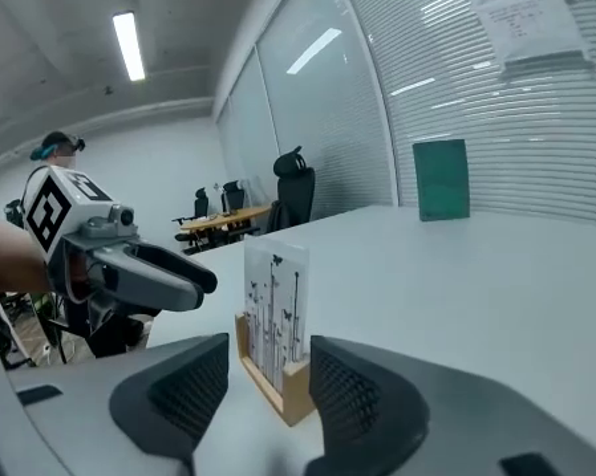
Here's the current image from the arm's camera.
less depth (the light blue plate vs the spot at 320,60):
Not in the image.
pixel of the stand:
295,398
